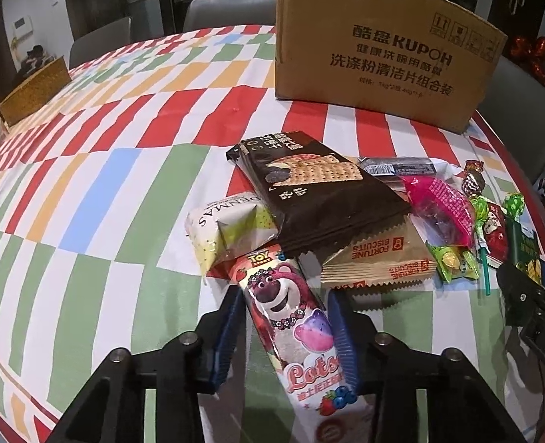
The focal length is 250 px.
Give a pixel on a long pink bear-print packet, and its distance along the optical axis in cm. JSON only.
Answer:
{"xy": [288, 310], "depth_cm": 10.1}

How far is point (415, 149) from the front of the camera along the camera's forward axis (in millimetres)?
197

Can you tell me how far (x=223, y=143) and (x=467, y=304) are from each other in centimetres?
21.9

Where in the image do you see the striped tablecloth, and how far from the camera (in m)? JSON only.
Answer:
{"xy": [88, 199], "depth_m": 0.166}

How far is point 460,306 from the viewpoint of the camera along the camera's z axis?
0.377 ft

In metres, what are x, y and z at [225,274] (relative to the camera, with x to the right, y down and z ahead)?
(-0.025, 0.028, 0.127)

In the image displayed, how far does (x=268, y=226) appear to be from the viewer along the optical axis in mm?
119

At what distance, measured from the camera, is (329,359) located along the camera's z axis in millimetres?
90

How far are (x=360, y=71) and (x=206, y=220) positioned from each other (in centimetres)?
20.1

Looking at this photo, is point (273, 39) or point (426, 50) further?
point (273, 39)

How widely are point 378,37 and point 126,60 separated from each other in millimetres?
548

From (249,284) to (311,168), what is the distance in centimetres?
6.3

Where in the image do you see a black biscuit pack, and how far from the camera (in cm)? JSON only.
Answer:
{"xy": [316, 199], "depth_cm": 9.8}

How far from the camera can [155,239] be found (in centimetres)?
14.4

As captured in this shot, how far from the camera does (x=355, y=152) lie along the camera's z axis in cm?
19.0

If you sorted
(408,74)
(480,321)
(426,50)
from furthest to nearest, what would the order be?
(408,74)
(426,50)
(480,321)

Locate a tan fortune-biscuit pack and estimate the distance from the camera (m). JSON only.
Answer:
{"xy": [376, 262], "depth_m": 0.107}

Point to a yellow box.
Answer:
(34,90)

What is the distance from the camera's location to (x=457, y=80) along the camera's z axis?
16.6cm

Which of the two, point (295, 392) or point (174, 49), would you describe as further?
point (174, 49)

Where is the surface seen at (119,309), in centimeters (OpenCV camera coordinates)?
(-9.1, 5.0, 11.8)

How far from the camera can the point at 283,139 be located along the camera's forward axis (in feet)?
0.53
